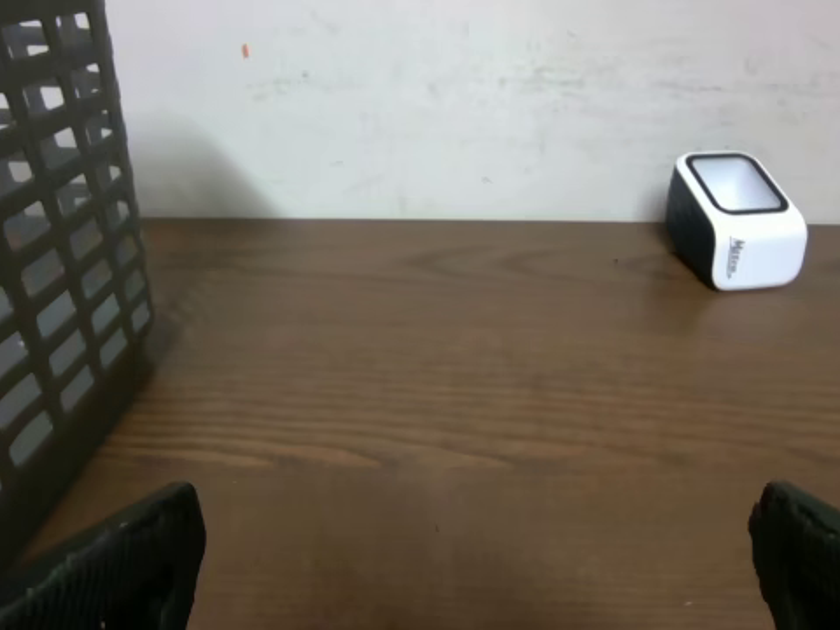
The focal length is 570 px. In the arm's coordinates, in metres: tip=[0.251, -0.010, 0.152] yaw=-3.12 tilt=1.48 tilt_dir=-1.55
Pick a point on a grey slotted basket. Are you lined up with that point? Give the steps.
Grey slotted basket: at (27, 272)
Going straight down, the gripper lands: below the image
Offset right in the image ≈ -0.205 m
Offset up in the image ≈ 0.168 m
Image right, in the arm's axes = (cos(yaw), sin(yaw)) = (cos(-3.12), sin(-3.12)) = (-1.000, -0.022)
Image up, in the arm's axes = (-sin(yaw), cos(yaw)) = (0.022, -1.000)
Move = offset right × image right + offset up × image up = -0.205 × (-1.000, -0.022) + 0.168 × (0.022, -1.000) = (0.209, -0.163) m
New position = tip + move = (0.251, -0.010) + (0.209, -0.163) = (0.460, -0.173) m
Distance to move = √(0.209² + (-0.163)²) = 0.265 m
Lined up (within 0.02 m)? 0.265 ≥ 0.02, so no
